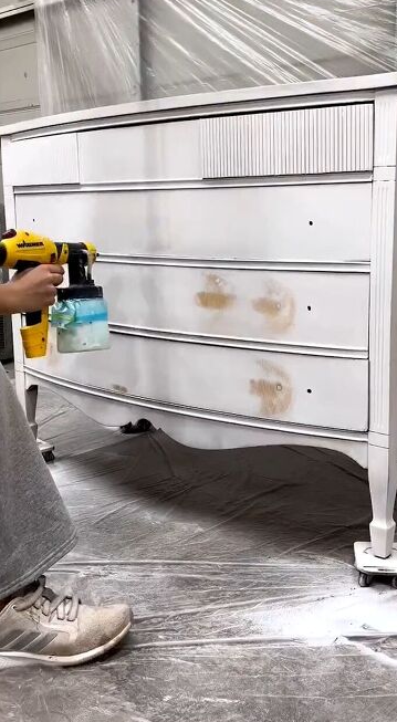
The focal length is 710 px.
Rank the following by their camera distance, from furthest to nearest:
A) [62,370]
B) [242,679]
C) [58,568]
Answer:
[62,370]
[58,568]
[242,679]

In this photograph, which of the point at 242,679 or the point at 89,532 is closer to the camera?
the point at 242,679

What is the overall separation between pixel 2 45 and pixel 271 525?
120 inches

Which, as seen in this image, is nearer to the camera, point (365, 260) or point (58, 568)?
point (365, 260)

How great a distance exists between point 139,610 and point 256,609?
20 centimetres

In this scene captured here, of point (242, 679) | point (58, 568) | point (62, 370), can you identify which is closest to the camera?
point (242, 679)

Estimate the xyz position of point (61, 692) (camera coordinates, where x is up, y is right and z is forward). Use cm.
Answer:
(-48, -20, 105)

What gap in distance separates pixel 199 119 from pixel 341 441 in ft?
2.19

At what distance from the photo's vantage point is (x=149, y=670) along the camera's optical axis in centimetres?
109

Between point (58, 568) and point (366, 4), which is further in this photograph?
point (366, 4)

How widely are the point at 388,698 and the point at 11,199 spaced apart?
146 cm

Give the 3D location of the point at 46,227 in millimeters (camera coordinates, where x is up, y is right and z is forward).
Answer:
(332, -376, 1755)

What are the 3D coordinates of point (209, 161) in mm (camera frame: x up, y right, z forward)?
(382, 21, 1341)

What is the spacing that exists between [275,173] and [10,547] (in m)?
0.77

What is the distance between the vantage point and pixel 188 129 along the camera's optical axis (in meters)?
1.37

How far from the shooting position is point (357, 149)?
3.86 feet

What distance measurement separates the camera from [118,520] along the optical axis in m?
1.64

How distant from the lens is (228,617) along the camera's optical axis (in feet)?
4.00

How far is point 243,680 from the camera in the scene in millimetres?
1052

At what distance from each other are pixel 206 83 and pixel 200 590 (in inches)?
55.2

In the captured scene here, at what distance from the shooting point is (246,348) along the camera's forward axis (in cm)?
137

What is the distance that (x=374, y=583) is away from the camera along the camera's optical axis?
1320 millimetres

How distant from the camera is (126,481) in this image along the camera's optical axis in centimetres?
187
